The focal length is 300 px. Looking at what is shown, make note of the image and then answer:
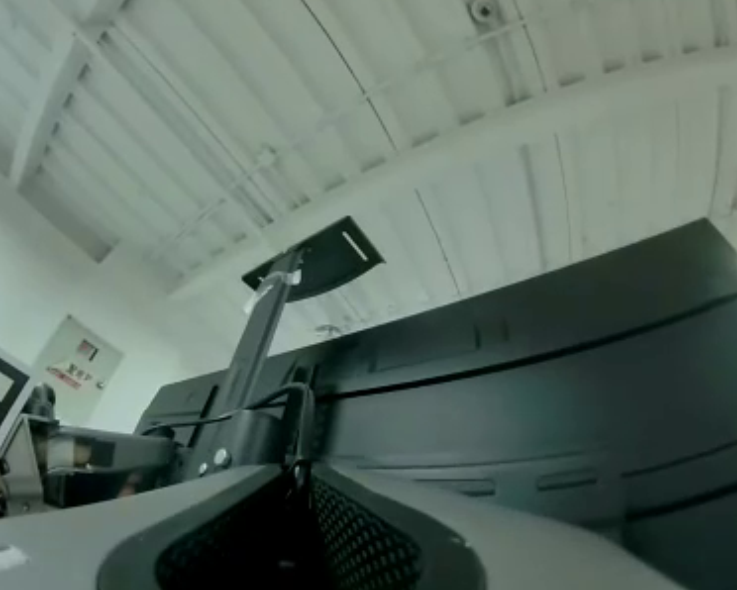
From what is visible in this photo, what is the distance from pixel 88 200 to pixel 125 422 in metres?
1.62

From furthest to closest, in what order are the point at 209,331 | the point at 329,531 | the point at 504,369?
the point at 209,331 → the point at 504,369 → the point at 329,531

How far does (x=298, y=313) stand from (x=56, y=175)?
2136 mm

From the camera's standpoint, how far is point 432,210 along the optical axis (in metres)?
1.62

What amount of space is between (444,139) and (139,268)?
218.3cm

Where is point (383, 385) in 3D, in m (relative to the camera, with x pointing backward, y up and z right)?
(-0.325, -0.099, 0.018)

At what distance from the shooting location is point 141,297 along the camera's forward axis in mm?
1776

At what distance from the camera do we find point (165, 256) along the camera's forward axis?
1909 mm

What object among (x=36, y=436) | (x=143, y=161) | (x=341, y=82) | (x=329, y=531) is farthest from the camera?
(x=143, y=161)

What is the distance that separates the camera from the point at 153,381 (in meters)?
1.68

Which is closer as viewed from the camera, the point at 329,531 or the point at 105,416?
the point at 329,531

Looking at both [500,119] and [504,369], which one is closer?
[504,369]

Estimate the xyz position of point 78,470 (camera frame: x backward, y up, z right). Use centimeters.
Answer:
(-12.4, -12.2, -19.7)

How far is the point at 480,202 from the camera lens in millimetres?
1569

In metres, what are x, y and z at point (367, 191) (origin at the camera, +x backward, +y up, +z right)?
(-1.375, 0.482, 0.005)

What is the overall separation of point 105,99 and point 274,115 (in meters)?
0.99

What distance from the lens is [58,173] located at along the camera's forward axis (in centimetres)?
132.1

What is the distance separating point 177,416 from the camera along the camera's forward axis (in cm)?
50.8

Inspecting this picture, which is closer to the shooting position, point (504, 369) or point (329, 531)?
point (329, 531)

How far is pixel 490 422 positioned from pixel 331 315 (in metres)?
2.09

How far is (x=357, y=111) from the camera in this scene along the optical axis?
127.5 cm

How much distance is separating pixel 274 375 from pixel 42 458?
35.6 centimetres

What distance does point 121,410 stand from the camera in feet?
4.58
